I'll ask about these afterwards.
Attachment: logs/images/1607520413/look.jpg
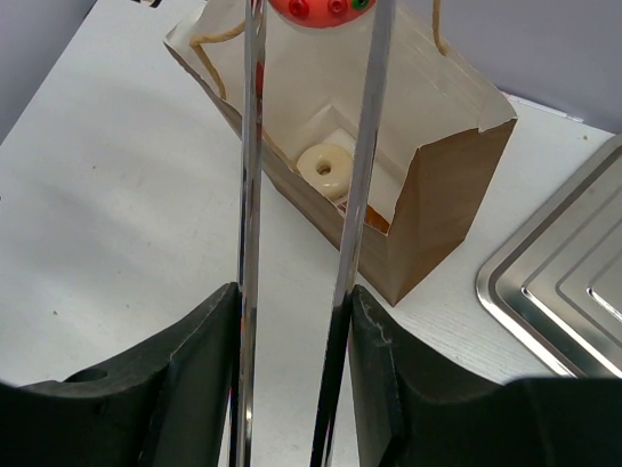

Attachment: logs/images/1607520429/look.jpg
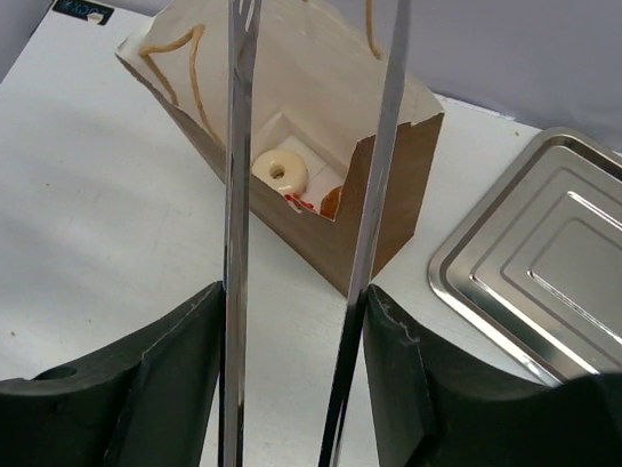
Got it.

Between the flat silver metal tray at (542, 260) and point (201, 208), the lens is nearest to the flat silver metal tray at (542, 260).
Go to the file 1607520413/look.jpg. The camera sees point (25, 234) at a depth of 0.629 m.
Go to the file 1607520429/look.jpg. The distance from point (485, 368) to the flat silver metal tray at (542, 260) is 0.471 m.
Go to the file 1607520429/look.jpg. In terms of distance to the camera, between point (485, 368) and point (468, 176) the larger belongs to point (468, 176).
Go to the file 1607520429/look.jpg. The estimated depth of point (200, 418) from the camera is 0.115 m.
